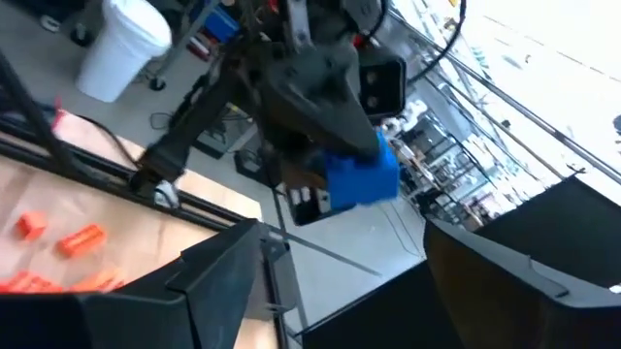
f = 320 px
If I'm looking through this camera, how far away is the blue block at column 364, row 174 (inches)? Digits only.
5.7
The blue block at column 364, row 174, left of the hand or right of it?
right
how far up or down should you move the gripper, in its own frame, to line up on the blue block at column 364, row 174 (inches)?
0.2 up
